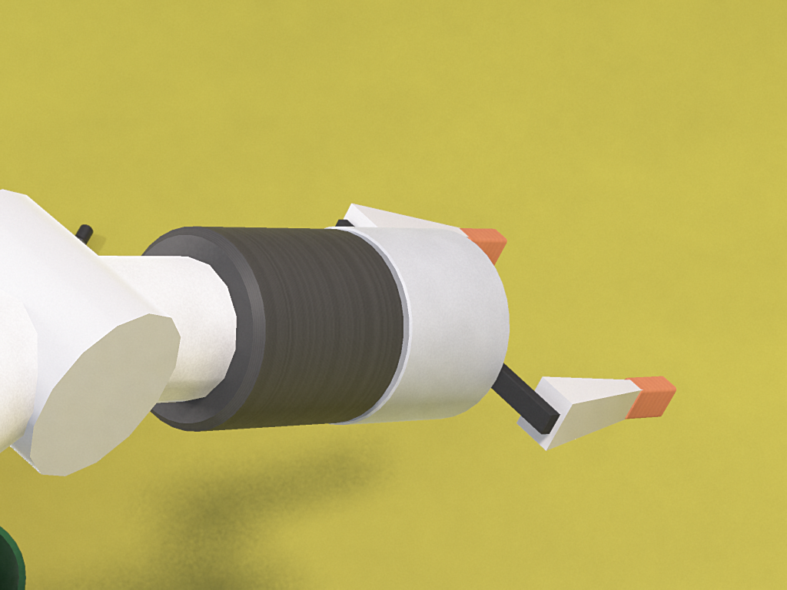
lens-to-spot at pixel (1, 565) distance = 124.0cm
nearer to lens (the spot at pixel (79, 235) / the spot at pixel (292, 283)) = the spot at pixel (292, 283)
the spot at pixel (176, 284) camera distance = 93.0cm
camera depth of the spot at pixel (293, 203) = 145.7cm
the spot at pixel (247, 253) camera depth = 94.9cm
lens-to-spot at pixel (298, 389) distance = 96.2cm
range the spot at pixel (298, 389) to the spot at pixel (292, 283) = 3.7cm
